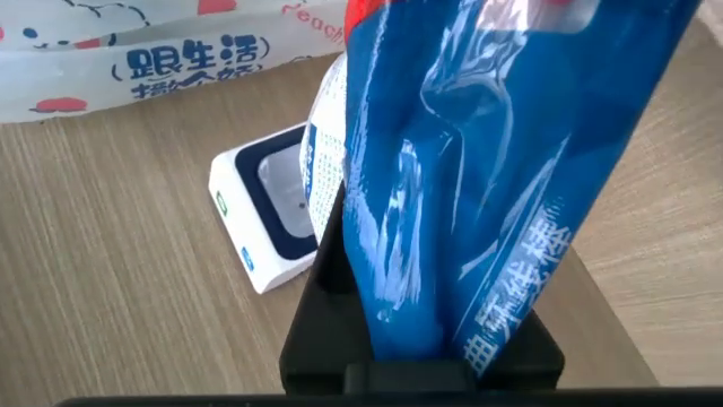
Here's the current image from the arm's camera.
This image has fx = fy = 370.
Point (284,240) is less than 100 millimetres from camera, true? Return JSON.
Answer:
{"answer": false}
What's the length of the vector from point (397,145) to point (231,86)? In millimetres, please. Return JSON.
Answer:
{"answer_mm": 300}
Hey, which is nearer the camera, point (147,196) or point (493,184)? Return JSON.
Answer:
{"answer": "point (493,184)"}
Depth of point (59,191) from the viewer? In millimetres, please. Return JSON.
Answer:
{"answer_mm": 248}
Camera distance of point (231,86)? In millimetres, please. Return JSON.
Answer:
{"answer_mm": 324}
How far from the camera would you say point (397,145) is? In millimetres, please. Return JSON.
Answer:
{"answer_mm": 65}
